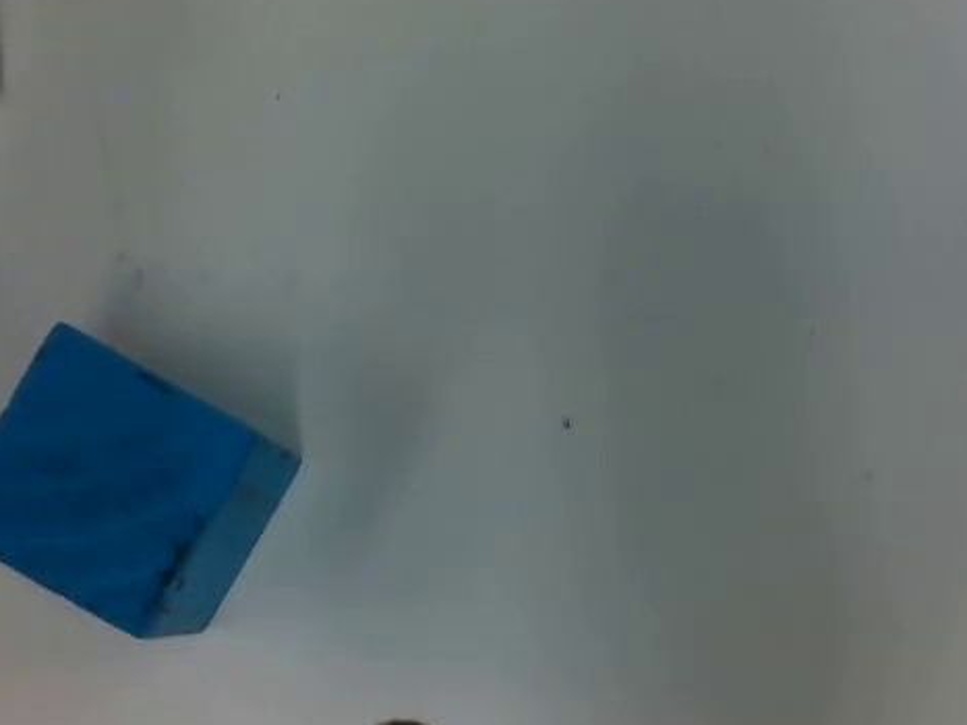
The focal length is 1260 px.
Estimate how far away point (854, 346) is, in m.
0.309
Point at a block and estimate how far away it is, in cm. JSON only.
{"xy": [114, 487], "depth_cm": 26.1}
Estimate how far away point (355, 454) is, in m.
0.310
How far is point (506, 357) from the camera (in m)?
0.312
